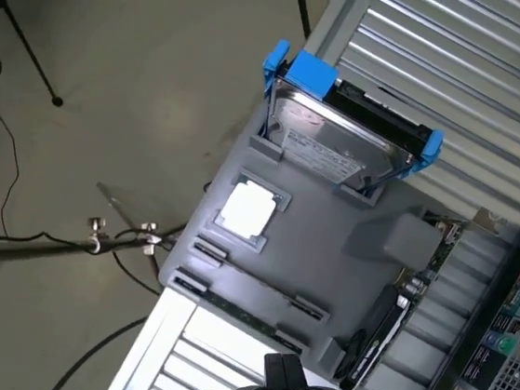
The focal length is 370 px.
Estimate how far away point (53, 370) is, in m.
1.188
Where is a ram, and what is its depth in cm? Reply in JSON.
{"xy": [239, 312], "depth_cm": 34.8}
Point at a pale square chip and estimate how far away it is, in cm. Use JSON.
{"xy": [248, 209], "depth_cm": 34.8}
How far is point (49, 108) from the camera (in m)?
1.230
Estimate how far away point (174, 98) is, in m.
1.229
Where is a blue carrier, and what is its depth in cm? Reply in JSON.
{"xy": [304, 69], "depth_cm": 21.0}
